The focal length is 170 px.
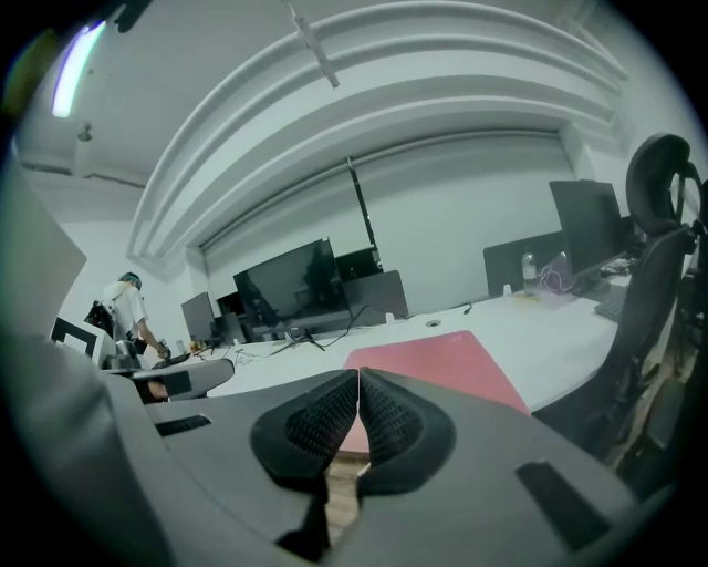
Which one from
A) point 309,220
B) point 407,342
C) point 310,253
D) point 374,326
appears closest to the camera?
point 407,342

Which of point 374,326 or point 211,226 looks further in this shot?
point 211,226

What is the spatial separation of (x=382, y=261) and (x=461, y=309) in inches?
21.99

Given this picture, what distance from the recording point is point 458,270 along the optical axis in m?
0.964

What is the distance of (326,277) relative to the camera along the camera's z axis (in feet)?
2.383

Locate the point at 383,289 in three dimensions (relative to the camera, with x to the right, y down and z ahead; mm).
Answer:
(128, 24, 811)

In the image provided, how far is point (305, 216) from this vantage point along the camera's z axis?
1180 millimetres

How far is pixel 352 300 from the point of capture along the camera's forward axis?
85.7 cm

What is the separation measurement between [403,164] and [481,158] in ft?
1.803

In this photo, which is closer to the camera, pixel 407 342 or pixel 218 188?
pixel 407 342

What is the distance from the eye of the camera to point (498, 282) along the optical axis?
68.3cm

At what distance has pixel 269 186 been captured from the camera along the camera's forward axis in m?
1.068

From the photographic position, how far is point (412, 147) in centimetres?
91.5

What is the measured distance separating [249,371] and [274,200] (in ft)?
3.986

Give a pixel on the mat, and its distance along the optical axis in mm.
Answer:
[443,360], 432 mm

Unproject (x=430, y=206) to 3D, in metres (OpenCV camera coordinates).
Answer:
(0.466, -0.492, 0.958)

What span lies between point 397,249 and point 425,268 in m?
0.212

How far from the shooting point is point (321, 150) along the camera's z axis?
864 mm
